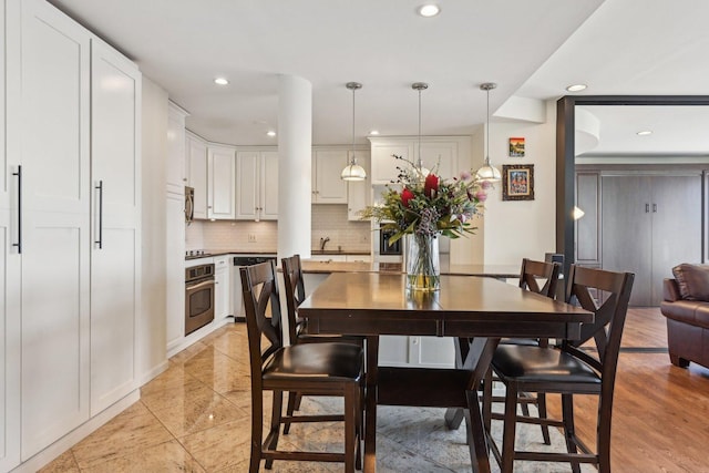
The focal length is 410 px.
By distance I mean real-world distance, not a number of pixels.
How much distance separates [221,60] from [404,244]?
9.34ft

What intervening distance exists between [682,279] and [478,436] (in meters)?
2.98

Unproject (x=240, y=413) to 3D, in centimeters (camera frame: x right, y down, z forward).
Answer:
(-71, 112, 259)

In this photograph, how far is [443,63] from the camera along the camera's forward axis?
9.61 feet

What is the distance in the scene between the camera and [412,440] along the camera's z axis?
2.26 metres

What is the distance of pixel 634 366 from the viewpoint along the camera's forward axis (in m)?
3.56

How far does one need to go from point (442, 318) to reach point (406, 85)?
8.09ft

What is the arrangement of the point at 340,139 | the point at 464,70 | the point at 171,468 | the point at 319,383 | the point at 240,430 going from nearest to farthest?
the point at 319,383
the point at 171,468
the point at 240,430
the point at 464,70
the point at 340,139

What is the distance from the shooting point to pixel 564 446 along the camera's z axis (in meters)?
2.22

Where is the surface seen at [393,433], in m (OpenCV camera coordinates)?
(0.22, 1.12, 2.33)

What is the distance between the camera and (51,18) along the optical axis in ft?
6.68

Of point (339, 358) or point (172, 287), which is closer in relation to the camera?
point (339, 358)

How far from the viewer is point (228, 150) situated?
5625mm

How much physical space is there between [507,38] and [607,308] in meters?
1.76

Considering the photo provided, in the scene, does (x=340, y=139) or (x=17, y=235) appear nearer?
(x=17, y=235)

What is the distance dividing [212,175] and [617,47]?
4.49 meters

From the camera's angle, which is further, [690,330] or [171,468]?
[690,330]

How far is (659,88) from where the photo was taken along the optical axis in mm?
3758

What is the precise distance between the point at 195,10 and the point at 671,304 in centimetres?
430

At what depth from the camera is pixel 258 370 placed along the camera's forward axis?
1646mm

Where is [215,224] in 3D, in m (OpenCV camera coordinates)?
(-1.99, -0.17, 5.89)

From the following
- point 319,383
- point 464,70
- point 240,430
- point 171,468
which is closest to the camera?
point 319,383

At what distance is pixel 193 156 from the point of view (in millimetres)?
4961
